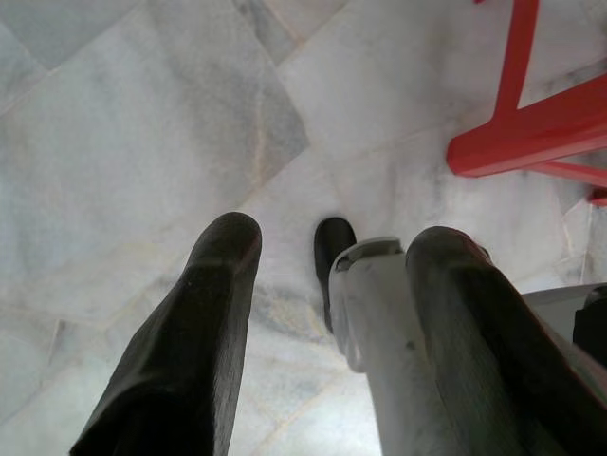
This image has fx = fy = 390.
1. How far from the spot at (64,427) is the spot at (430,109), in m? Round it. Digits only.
0.78
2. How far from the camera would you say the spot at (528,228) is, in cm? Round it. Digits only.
69
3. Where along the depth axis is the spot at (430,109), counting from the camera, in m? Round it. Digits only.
0.65
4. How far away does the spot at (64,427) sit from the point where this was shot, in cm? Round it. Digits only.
61
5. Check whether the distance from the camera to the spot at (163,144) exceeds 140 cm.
Nope
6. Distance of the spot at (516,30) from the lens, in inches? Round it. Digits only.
21
